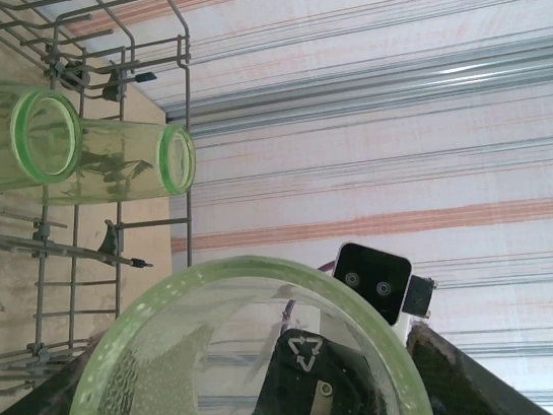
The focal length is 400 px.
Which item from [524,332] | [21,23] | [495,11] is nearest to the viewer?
[21,23]

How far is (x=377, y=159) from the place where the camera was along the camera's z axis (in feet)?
2.414

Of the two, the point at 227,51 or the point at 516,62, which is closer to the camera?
the point at 227,51

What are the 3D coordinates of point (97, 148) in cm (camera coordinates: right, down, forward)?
(-14.7, -4.8, 31.8)

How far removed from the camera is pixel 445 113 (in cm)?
72.7

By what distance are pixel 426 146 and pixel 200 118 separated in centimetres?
43.3

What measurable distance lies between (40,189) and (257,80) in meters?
0.461

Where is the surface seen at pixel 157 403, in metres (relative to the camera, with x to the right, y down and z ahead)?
(-0.029, 0.048, 0.095)

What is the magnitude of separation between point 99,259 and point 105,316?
139mm

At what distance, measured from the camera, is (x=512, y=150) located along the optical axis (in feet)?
2.293

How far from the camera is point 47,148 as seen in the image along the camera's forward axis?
0.849ft

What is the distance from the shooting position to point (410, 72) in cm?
71.5

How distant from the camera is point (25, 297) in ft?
1.228

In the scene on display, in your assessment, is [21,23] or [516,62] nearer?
[21,23]

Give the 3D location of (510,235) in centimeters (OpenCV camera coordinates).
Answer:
(39.4, 4.8, 67.9)

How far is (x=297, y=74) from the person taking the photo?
2.318 feet

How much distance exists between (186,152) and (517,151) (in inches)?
23.95

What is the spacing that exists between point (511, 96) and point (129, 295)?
72.0 centimetres

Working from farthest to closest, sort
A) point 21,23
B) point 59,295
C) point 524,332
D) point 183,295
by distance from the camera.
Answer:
point 524,332, point 59,295, point 21,23, point 183,295

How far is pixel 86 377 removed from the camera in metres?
0.072

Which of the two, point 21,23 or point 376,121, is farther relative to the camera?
point 376,121

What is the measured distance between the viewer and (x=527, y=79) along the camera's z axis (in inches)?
27.85

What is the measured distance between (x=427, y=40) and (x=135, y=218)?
538mm
